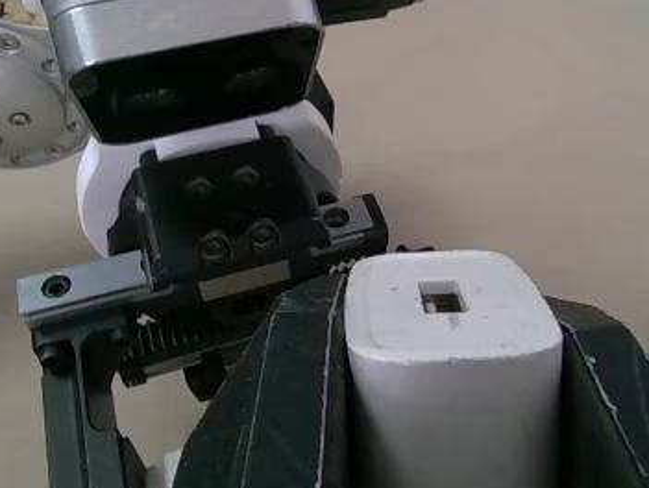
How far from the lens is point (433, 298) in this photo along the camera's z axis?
3.21 inches

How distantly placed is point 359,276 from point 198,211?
7.3 centimetres

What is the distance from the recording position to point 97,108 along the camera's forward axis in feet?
0.404

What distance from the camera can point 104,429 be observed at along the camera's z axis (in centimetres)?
14.3

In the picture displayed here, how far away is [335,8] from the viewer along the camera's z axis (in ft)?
0.435

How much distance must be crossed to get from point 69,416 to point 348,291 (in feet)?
0.270

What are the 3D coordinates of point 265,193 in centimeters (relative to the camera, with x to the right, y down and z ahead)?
(-1.2, -1.1, 15.5)

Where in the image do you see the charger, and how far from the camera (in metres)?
(450, 366), 0.068 metres

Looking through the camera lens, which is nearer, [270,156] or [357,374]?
[357,374]

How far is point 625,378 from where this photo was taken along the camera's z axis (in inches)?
2.67

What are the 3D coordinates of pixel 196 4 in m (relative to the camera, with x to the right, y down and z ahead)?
(-0.019, -0.035, 0.109)

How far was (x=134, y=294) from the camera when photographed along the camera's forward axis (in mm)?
149

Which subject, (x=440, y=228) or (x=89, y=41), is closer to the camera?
(x=89, y=41)

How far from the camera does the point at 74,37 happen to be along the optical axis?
10.8cm

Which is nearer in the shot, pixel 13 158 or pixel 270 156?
pixel 270 156

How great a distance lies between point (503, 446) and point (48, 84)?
18.3 cm

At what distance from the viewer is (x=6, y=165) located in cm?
23.6
